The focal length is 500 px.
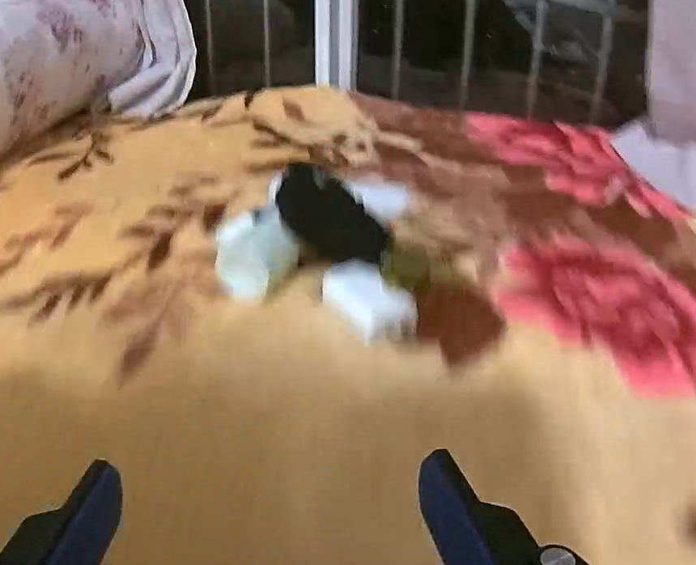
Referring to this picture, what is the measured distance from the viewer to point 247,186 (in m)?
0.452

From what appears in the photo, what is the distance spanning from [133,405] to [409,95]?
2.301 feet

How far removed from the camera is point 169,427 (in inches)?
8.15

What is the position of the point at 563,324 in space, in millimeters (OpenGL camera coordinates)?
(153, -26, -328)

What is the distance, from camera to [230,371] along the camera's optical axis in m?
0.260

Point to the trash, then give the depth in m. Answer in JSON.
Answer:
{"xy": [331, 215], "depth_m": 0.316}

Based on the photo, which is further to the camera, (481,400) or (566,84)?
(566,84)

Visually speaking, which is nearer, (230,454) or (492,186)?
(230,454)

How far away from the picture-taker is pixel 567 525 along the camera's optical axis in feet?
0.594

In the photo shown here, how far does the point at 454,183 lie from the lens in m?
0.504

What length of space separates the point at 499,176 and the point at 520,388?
31.2 centimetres

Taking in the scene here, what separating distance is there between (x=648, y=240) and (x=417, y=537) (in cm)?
41.5

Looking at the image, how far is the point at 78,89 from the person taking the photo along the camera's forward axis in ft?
1.886

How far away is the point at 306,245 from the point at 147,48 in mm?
560

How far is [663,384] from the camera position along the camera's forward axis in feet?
0.945

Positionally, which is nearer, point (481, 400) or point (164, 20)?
point (481, 400)

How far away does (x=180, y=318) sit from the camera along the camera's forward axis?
0.306 metres

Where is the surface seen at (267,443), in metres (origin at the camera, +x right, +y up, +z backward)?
(-0.035, -0.071, -0.210)
